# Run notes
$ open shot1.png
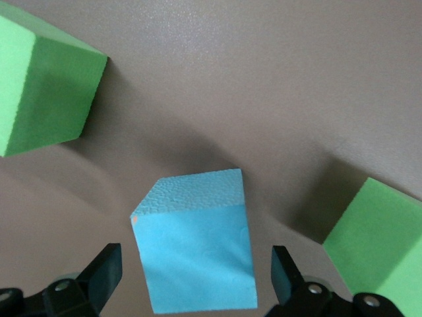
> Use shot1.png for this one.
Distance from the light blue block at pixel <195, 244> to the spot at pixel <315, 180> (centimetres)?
9.9 centimetres
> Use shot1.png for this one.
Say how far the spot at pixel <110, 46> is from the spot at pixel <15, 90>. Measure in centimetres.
7.0 centimetres
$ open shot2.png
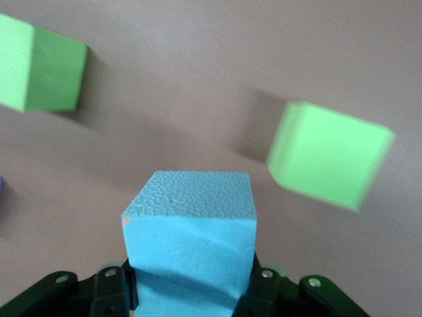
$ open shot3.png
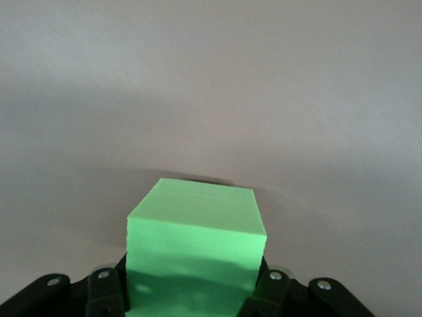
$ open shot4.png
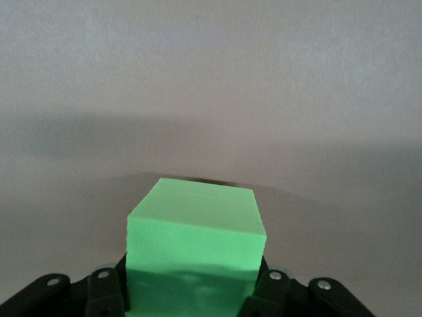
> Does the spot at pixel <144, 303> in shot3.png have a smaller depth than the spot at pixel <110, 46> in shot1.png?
yep
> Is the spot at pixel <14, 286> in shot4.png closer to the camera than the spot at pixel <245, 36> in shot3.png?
nope
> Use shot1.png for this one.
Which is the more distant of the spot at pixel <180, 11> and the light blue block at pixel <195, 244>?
the spot at pixel <180, 11>
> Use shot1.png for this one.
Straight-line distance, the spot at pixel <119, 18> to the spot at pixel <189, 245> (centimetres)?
14.4 centimetres
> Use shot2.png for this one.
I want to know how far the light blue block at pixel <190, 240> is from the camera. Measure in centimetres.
10.7 centimetres
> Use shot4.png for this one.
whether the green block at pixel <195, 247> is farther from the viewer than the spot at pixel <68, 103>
nope
